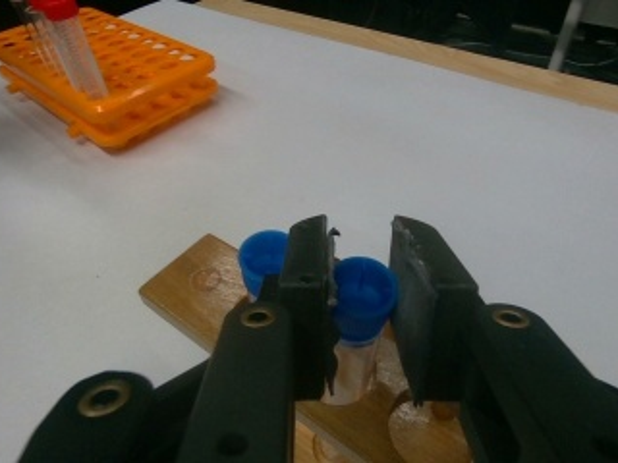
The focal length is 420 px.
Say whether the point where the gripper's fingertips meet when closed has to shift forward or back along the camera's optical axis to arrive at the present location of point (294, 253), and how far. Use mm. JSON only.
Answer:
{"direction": "back", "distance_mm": 27}

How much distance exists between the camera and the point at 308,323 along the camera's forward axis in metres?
0.076

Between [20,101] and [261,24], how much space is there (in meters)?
0.296

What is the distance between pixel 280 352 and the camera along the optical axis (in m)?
0.063

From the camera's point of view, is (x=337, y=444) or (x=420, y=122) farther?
(x=420, y=122)

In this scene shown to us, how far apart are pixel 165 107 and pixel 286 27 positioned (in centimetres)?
28.3

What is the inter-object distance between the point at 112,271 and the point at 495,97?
0.354 metres

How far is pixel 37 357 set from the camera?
0.229 metres

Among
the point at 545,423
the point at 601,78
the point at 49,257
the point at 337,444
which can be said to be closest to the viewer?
the point at 545,423

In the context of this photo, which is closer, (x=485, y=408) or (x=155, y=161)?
(x=485, y=408)

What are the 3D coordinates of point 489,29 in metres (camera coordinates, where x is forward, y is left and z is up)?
(1.671, -0.731, 0.816)

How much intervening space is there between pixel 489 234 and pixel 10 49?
47.0cm

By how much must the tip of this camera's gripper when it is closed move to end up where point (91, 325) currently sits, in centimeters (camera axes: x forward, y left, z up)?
(13.0, 13.5, -4.7)

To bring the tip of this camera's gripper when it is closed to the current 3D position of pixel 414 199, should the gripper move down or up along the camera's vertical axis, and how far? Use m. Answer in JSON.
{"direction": "up", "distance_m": 0.029}

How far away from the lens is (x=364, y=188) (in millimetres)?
310

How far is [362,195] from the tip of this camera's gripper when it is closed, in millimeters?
195

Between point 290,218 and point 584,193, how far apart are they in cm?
20.7

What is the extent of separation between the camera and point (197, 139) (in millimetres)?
369

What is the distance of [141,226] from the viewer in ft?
0.970

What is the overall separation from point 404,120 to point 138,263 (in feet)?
0.813

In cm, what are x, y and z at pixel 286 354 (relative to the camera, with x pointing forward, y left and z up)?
(6.2, 0.3, -1.8)

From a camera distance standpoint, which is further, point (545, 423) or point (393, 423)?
point (393, 423)

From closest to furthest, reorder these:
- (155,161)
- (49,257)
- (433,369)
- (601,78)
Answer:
1. (433,369)
2. (49,257)
3. (155,161)
4. (601,78)

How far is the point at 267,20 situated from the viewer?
604 mm

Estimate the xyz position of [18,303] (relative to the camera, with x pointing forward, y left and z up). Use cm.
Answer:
(25.6, 17.5, -4.4)

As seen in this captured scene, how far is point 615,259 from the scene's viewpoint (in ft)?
0.814

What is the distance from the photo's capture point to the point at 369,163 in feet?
1.083
